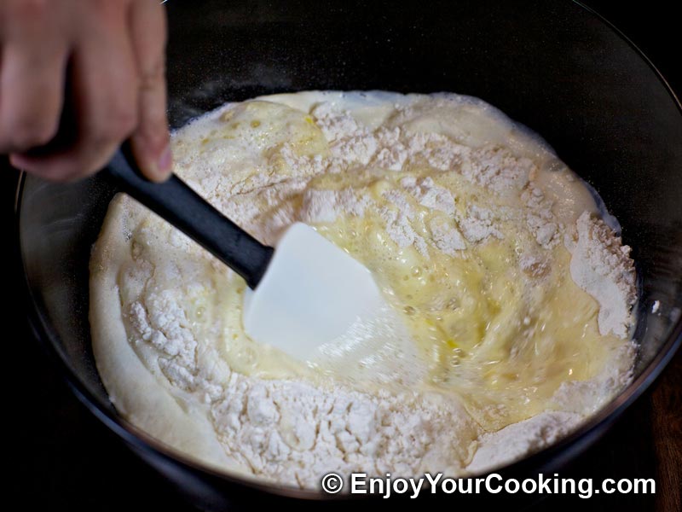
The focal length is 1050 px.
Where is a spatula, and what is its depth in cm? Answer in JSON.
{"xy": [274, 276], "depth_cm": 54.4}
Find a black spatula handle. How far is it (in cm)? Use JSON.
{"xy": [194, 219], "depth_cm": 51.3}
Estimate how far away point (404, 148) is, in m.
0.632
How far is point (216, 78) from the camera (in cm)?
65.9
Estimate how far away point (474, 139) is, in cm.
64.4
